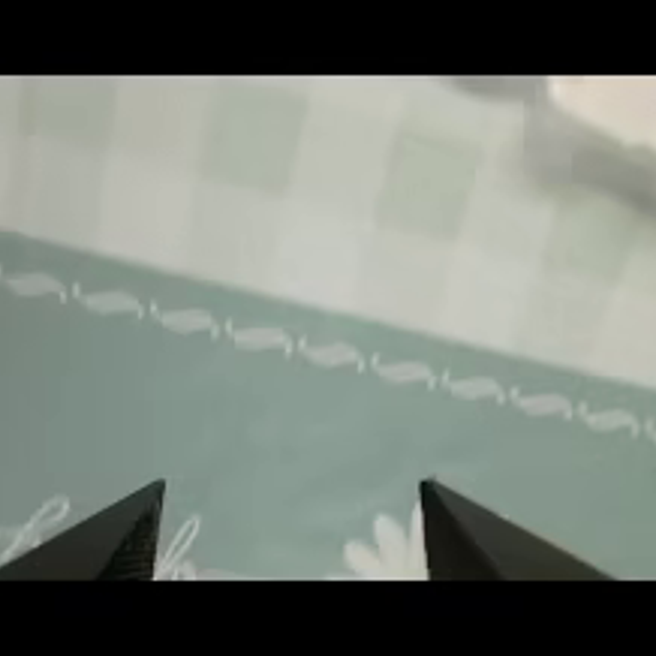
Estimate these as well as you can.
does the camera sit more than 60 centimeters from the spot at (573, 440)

no

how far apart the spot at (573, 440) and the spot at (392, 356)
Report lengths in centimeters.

10.3 centimeters

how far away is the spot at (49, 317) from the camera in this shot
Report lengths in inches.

12.5 inches

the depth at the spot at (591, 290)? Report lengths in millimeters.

337 millimeters

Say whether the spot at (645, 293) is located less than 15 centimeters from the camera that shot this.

no

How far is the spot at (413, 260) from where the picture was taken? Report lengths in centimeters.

32.6 centimeters

